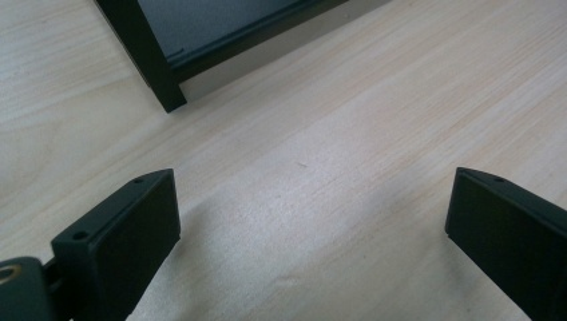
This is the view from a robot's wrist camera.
Question: From the camera, how far is the black rack near <151, 60>? Round it.
Answer: roughly 3 in

Question: Estimate how far from the lens the spot at <413, 260> is. Round it.
Answer: roughly 3 in

Question: In this picture, how far from the camera is the spot at <310, 250>? Round it.
Answer: roughly 3 in

Question: What's the camera's distance to the spot at <324, 139>? Round it.
Answer: roughly 4 in

Question: Work out how far the spot at <80, 158> is from the camera's viewpoint. Round it.
Answer: roughly 4 in

Question: Estimate the distance from the camera to the spot at <429, 198>. Round it.
Answer: roughly 4 in

